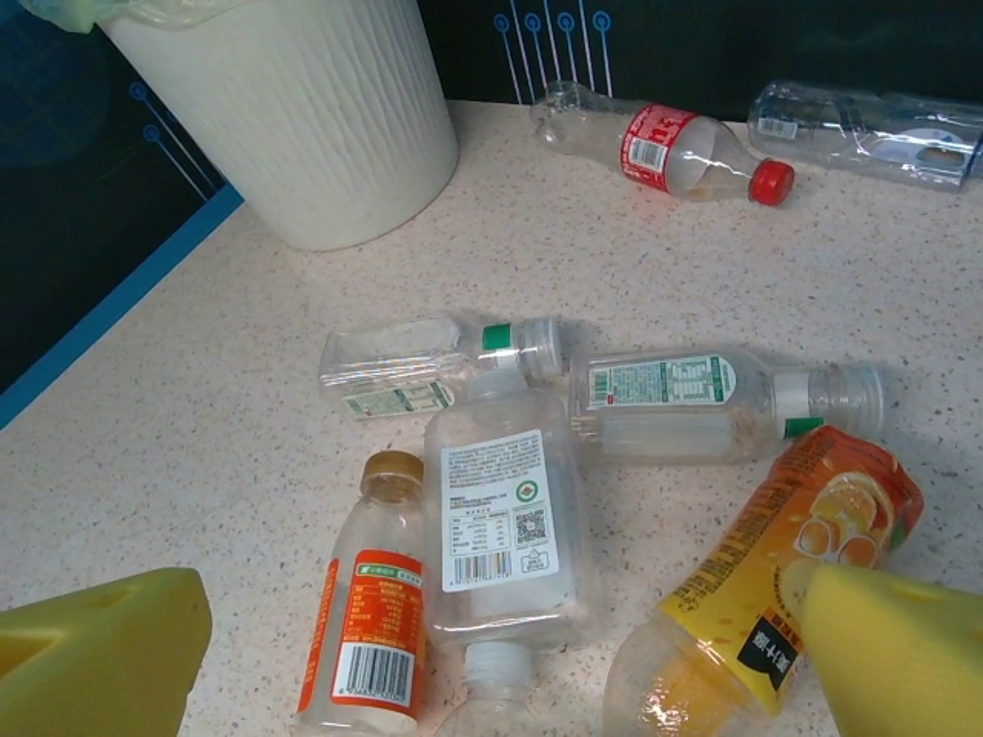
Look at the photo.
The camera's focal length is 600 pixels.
Teleop check — nudging the hand 0.05 meters forward, would it still be short of the orange-label bottle at 380,653? Answer yes or no.
Yes.
quick check: the orange-label bottle at 380,653 left or right of the tool tip
Left.
